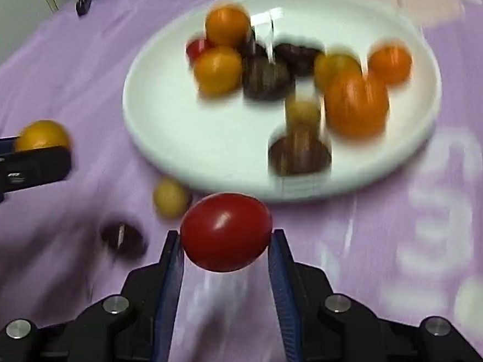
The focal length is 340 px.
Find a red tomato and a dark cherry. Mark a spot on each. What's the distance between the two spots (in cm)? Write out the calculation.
Red tomato: at (225, 231), depth ≈ 11.1 cm
Dark cherry: at (121, 238), depth ≈ 19.3 cm
Difference in the image plane ≈ 6.8 cm
Depth difference = 19.3 − 11.1 = 8.2 cm
Straight-line distance = √(difference in the image plane² + depth difference²) = √(6.8² + 8.2²) = 10.7 cm
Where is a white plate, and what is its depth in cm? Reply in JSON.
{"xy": [206, 145], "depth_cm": 24.6}
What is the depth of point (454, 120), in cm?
21.7
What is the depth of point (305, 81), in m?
0.270
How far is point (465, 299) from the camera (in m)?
0.139
